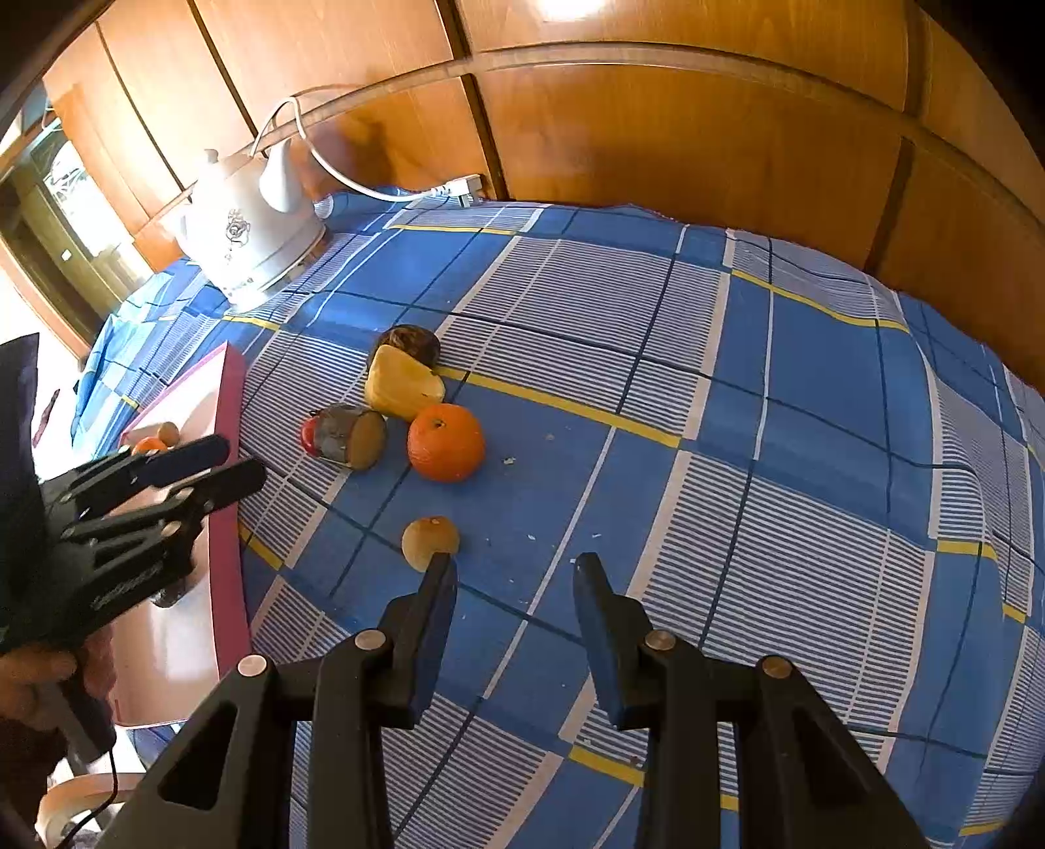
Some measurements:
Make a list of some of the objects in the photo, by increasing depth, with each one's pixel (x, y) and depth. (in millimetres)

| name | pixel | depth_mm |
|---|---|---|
| small round brown fruit | [423, 538] | 173 |
| orange fruit | [445, 443] | 185 |
| yellow fruit piece | [398, 384] | 206 |
| dark brown dried fruit | [420, 343] | 235 |
| white electric kettle | [247, 221] | 284 |
| white power plug | [470, 184] | 343 |

